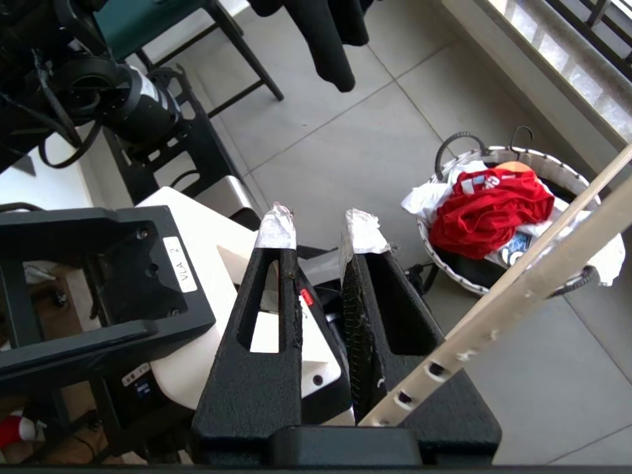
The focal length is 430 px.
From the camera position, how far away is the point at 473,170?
1035 mm

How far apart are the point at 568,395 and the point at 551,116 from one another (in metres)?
0.75

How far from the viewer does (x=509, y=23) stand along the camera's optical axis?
1.15 metres

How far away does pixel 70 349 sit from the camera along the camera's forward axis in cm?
21.4

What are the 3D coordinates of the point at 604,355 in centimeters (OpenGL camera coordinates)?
(73.9, -30.4, -115.7)

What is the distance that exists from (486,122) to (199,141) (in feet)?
3.57

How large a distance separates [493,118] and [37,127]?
1.28m

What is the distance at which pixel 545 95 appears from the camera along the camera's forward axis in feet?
3.91

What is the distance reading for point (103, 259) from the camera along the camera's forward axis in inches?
11.33

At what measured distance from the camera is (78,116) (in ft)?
1.63

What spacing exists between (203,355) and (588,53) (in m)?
1.19

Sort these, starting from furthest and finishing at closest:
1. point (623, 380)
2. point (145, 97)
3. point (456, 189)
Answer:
point (623, 380) > point (456, 189) > point (145, 97)

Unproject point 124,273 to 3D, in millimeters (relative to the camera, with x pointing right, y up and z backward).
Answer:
(-130, -25, -283)

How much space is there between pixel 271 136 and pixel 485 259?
0.93 metres

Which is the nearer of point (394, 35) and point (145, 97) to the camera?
point (145, 97)

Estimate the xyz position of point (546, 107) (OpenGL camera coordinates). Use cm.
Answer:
(63.0, 35.6, -123.0)

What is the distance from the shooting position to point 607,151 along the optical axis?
3.566 feet

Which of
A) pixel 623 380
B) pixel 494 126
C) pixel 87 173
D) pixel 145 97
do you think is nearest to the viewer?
pixel 145 97

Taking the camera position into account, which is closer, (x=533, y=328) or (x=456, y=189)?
(x=456, y=189)

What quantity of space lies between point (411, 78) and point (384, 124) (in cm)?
18.4

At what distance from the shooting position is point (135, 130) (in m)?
0.56

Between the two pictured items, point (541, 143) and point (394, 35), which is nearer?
point (541, 143)

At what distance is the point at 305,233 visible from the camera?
1.46 metres
